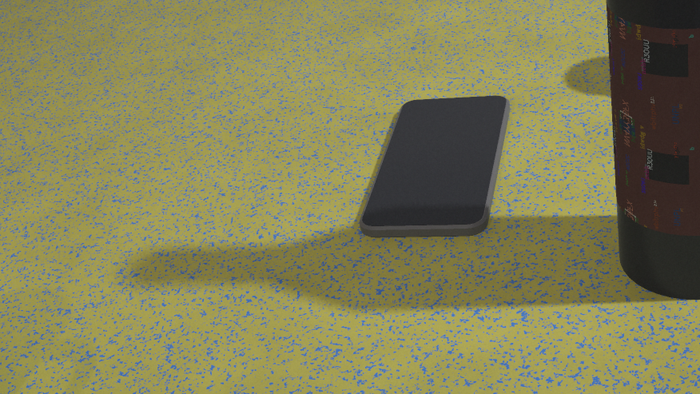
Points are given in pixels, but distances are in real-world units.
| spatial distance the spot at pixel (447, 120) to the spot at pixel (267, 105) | 15.6 centimeters. |
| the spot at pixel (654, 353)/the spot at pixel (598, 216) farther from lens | The spot at pixel (598, 216). |
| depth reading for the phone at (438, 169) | 67.5 centimeters. |
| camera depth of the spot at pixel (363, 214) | 64.6 centimeters. |
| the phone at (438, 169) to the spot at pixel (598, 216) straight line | 11.0 centimeters. |
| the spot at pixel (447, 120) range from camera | 72.6 centimeters. |
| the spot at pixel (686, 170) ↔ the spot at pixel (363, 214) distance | 21.0 centimeters. |
